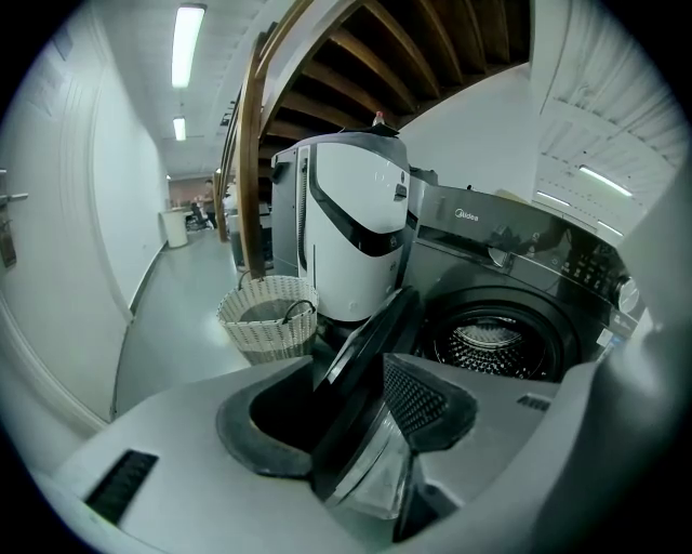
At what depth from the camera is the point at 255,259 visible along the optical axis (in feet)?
4.37

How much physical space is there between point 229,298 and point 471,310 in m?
0.84

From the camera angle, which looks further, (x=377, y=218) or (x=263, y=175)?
(x=263, y=175)

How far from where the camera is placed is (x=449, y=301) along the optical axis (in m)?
0.33

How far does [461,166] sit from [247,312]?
6.432 ft

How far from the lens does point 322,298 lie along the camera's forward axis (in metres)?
0.76

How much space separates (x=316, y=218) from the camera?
2.091ft

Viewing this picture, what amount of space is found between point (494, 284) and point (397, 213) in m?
0.55

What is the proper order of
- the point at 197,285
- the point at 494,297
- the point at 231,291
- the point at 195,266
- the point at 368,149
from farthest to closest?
1. the point at 195,266
2. the point at 197,285
3. the point at 231,291
4. the point at 368,149
5. the point at 494,297

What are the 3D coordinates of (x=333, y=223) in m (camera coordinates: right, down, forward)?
(-0.053, -0.205, 0.611)

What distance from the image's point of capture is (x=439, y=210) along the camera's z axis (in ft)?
0.99

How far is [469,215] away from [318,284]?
24.59 inches

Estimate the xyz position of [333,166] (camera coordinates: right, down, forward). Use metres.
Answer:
(-0.051, -0.410, 0.538)

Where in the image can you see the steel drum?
(497, 340)

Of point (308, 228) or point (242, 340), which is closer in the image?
point (242, 340)

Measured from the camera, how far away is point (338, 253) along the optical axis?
647 mm

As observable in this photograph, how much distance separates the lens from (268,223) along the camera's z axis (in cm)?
148.8

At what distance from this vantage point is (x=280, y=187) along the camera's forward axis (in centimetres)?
71.9
